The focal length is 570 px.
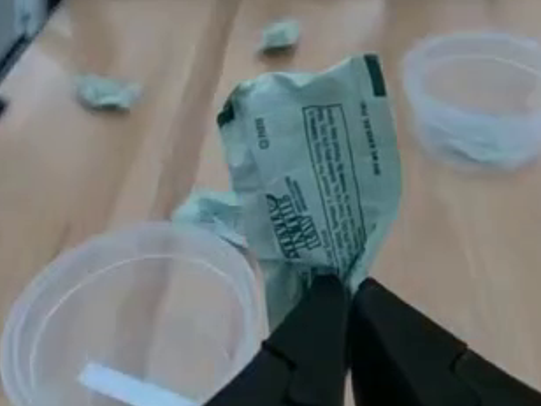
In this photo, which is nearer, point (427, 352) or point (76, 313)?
point (427, 352)

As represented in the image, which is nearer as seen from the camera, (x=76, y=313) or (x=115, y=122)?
(x=76, y=313)

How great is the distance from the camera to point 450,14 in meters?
0.51

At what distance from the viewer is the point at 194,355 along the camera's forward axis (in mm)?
279

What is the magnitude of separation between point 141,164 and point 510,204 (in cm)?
24.0

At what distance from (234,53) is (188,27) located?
7.0 centimetres

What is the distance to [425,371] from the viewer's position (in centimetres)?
6.7

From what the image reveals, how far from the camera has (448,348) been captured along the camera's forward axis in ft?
0.24

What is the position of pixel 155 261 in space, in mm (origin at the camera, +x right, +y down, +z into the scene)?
(-52, 26, 260)

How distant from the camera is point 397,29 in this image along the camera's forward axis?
501 mm

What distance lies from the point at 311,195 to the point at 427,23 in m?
0.45

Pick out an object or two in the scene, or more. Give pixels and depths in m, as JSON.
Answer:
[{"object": "light-green packet", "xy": [311, 173], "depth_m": 0.105}]

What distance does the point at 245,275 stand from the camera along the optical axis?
243 mm

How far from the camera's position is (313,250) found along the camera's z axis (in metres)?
0.11

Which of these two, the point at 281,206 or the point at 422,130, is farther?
the point at 422,130

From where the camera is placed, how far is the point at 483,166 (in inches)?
14.33

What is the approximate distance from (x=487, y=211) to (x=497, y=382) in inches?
11.41

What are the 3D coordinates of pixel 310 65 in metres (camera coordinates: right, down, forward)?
(0.033, -0.112, 0.465)
